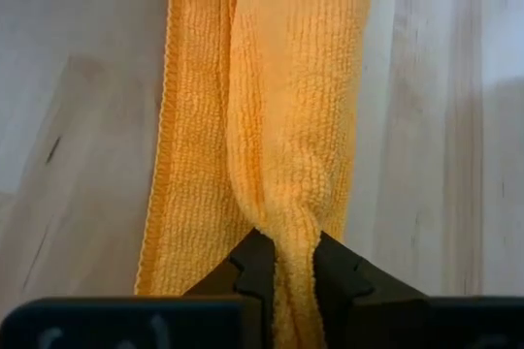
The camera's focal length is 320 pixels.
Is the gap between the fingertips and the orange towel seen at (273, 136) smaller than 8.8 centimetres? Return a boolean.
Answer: true
